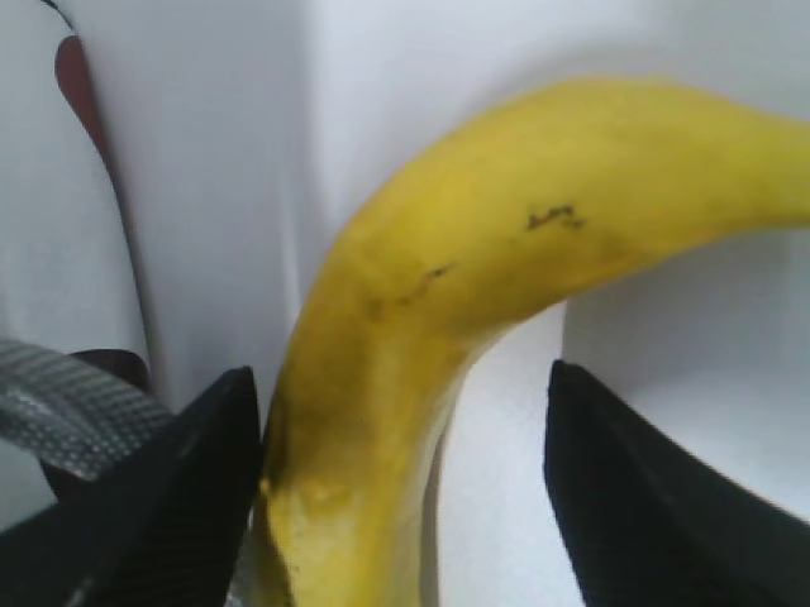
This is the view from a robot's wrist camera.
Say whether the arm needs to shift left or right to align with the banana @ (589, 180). Compared with the jaws, the banana @ (589, 180) is off to the right.
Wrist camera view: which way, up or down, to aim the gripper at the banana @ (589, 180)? In this camera frame, the fingers aim at the banana @ (589, 180) once they move up.
